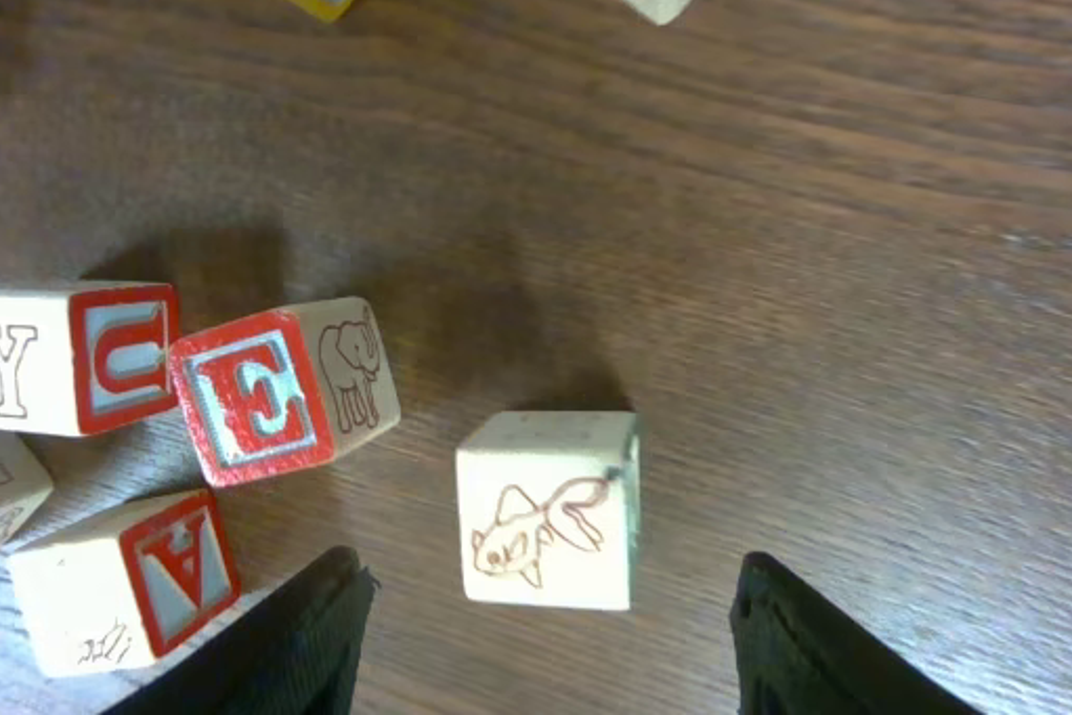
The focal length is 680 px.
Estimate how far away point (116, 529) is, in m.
0.143
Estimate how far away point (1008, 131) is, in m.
0.124
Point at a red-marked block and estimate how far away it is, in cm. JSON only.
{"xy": [284, 378], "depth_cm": 12.6}
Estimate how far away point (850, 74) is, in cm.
12.9
